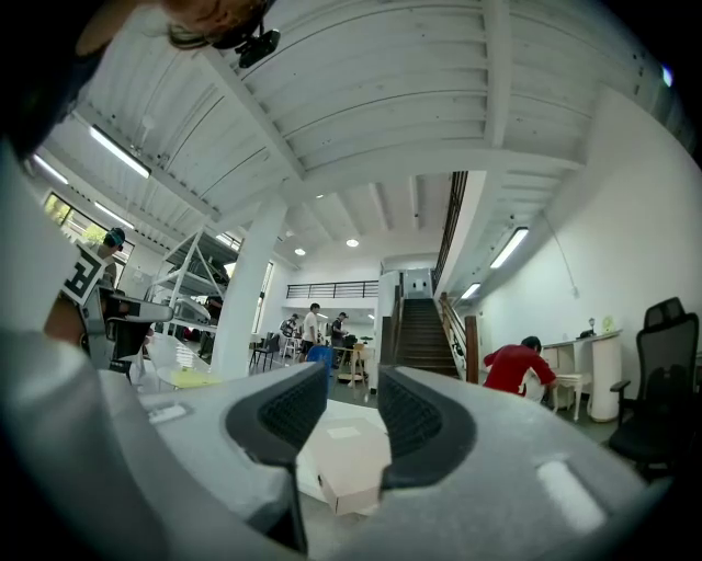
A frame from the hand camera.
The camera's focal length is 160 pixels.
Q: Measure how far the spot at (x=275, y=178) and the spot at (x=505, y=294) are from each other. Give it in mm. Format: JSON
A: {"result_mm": 4815}
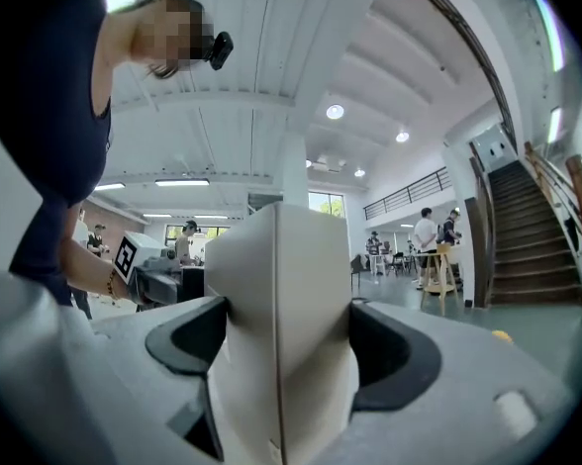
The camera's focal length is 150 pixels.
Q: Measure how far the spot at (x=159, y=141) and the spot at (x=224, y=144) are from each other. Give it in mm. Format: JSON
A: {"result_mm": 1165}
